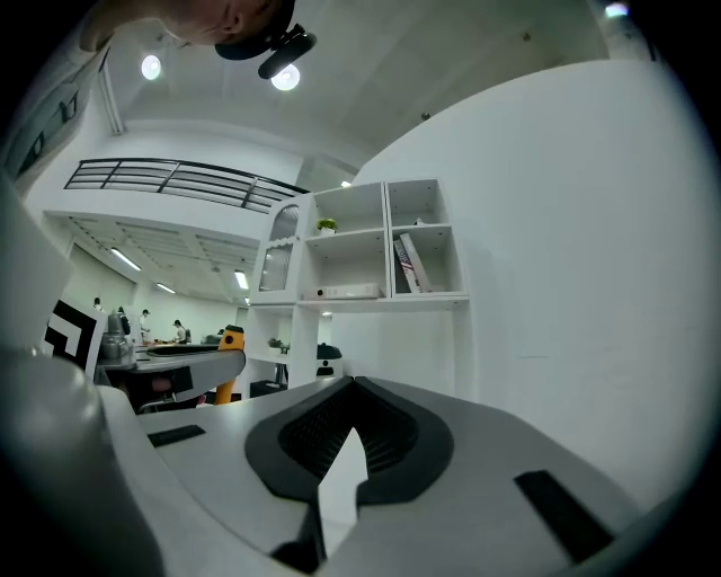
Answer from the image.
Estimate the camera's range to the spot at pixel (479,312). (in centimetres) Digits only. 69.8
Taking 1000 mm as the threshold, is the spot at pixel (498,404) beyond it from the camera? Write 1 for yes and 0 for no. 0
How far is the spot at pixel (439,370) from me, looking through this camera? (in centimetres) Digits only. 81.8
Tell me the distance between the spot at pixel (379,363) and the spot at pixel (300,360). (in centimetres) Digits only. 70.8
